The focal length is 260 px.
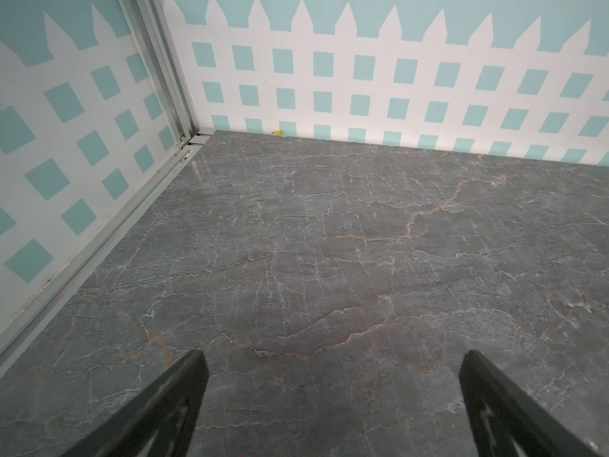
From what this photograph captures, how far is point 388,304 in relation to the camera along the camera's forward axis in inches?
8.41

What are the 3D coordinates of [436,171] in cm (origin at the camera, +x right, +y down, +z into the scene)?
(18.4, -7.4, 33.4)

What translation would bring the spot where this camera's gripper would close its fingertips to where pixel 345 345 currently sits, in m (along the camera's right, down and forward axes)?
(0.023, 0.035, 0.100)

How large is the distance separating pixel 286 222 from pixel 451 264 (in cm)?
17.3

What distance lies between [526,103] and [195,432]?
524 mm

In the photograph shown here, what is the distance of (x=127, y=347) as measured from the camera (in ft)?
0.677

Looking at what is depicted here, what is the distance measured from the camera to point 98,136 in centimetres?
33.9

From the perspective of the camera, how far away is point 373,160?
35.9 cm

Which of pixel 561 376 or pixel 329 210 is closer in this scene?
pixel 561 376

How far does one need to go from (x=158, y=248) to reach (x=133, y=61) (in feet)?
0.885

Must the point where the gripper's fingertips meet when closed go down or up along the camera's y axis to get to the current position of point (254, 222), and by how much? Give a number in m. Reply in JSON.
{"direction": "up", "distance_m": 0.054}

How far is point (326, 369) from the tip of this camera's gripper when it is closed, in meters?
0.102

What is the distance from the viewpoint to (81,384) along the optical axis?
0.193 m

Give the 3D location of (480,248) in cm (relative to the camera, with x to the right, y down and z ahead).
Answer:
(18.4, 1.9, 24.7)

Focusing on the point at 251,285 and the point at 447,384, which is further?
the point at 251,285

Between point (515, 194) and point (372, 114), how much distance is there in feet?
0.758

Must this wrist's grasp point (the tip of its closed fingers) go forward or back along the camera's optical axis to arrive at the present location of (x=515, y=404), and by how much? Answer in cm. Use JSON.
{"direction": "back", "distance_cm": 3.0}

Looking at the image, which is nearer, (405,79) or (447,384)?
(447,384)

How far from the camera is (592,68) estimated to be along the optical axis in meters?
0.298

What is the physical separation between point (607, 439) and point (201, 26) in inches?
22.22

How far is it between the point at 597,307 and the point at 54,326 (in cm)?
44.8

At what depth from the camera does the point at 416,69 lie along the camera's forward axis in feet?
1.140

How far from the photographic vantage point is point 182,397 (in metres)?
0.087

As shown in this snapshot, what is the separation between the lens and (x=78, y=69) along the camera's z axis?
307 millimetres

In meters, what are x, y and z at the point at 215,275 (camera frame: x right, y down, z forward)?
(-0.078, 0.040, 0.243)
